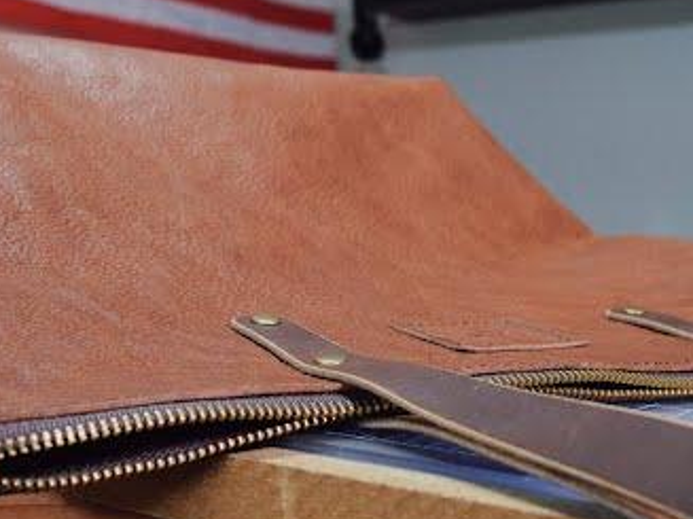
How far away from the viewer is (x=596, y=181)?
2406mm

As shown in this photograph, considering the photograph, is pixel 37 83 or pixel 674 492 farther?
pixel 37 83

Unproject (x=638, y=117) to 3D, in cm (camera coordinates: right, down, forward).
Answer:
(64, -31, 234)

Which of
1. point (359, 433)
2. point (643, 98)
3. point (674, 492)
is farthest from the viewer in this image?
point (643, 98)

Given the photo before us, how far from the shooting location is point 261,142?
589 millimetres

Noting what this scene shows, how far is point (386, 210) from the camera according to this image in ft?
2.07

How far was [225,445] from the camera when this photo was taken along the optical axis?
0.35 m

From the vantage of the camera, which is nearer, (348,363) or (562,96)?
(348,363)

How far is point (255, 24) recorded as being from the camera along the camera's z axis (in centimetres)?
258

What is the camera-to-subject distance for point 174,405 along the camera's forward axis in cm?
34

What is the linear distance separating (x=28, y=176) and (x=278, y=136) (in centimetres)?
17

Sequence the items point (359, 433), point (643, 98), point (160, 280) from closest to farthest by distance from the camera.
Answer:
point (359, 433) < point (160, 280) < point (643, 98)

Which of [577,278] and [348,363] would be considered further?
[577,278]

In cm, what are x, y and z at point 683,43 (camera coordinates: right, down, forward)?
(71, -45, 227)

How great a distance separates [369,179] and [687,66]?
1.81 meters

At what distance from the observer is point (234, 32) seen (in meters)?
2.51

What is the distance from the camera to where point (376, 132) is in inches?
26.7

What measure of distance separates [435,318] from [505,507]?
218 millimetres

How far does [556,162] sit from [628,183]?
0.19m

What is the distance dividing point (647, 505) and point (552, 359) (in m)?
0.17

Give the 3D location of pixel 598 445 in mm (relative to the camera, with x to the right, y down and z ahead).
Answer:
(70, 52, 293)

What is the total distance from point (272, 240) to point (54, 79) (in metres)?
0.13

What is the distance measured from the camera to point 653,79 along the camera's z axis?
91.0 inches
